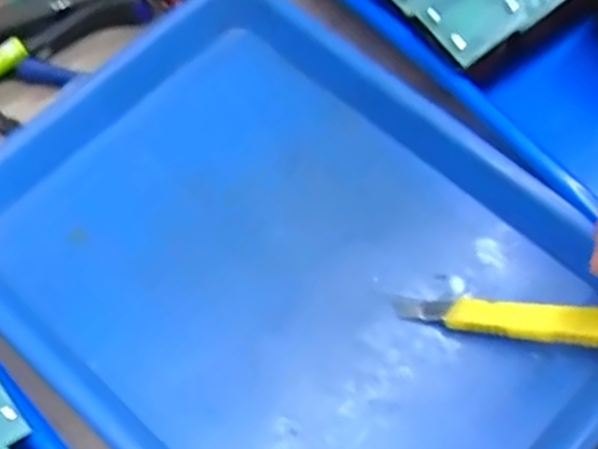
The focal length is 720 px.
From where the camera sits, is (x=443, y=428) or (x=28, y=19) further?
(x=28, y=19)

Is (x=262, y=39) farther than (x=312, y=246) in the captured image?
Yes

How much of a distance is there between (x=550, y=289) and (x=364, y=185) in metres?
0.117

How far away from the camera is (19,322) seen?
349 millimetres

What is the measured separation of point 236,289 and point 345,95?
132 mm

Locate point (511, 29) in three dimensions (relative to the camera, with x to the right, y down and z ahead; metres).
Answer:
(0.119, -0.108, 0.413)

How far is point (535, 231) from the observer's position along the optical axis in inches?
15.00

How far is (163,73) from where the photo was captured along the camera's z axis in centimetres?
44.0

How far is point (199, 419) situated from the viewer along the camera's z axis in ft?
1.151

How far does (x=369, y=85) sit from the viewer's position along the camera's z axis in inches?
16.38

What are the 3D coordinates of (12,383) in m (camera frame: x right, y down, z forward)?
(-0.136, 0.076, 0.337)

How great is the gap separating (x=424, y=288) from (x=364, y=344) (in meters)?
0.045

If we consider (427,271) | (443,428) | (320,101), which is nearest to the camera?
(443,428)

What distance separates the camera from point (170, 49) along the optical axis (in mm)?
441

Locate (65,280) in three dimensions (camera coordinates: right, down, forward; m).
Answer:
(-0.126, 0.031, 0.388)

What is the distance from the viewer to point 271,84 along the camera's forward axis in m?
0.444

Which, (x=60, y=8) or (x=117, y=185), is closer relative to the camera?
(x=117, y=185)

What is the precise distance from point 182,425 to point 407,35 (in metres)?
0.252

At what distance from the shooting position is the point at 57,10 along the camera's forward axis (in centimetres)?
47.3

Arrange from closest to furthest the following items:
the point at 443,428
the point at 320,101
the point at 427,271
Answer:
the point at 443,428, the point at 427,271, the point at 320,101

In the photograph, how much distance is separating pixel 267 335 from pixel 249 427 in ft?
0.167

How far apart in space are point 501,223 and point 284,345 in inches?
5.33

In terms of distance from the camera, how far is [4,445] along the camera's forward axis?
30.7cm
